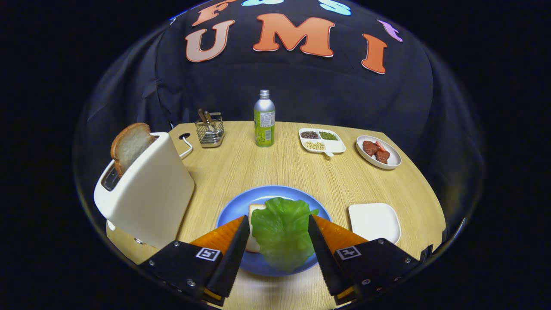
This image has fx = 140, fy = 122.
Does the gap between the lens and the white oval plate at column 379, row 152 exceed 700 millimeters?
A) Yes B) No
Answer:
B
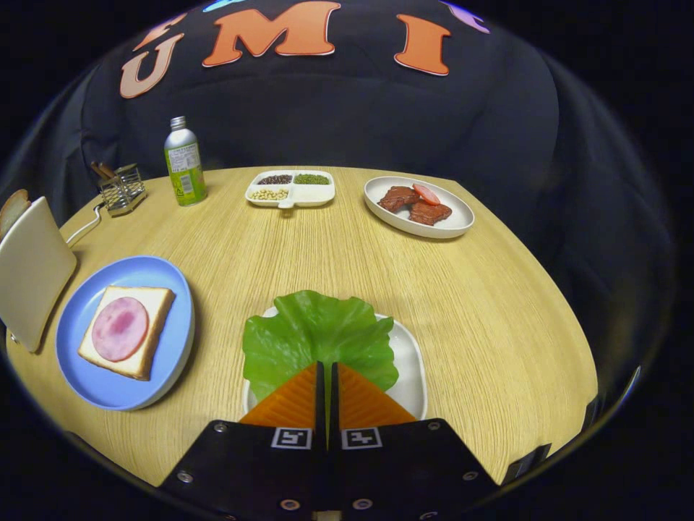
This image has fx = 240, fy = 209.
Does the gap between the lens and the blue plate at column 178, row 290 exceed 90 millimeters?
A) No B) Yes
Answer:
B
